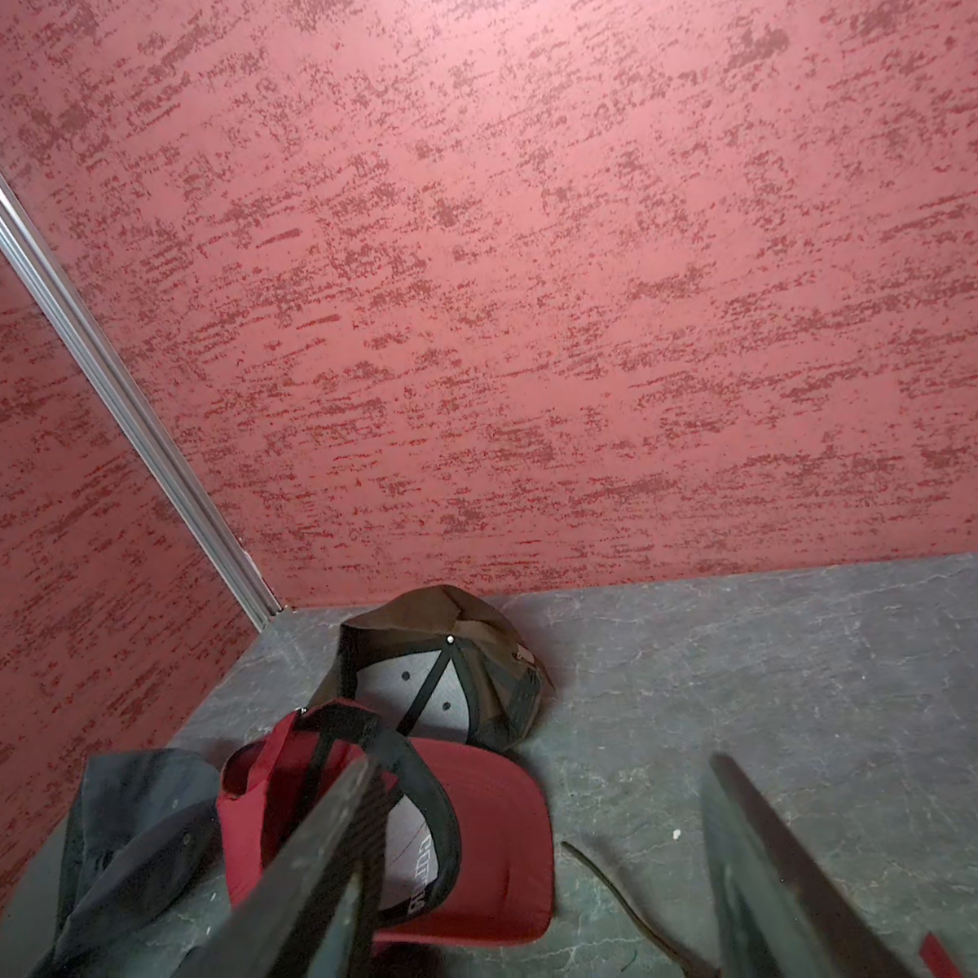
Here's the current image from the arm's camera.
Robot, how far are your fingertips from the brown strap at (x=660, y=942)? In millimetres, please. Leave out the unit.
372
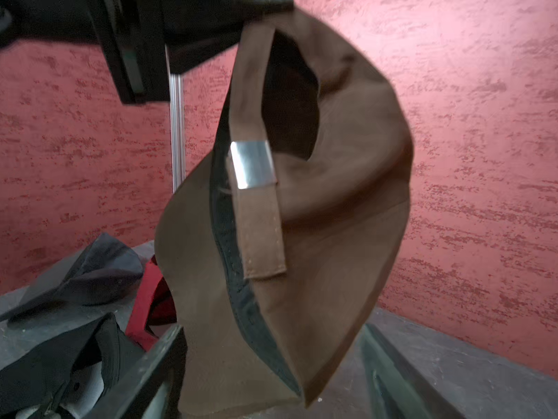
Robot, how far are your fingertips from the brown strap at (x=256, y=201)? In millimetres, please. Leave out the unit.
57
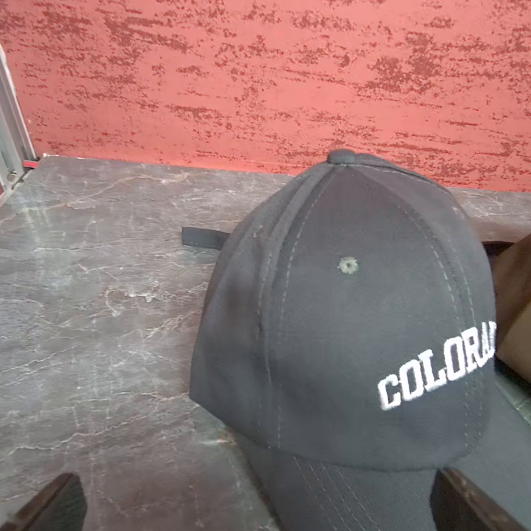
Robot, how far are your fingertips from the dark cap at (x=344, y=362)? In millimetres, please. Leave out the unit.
68
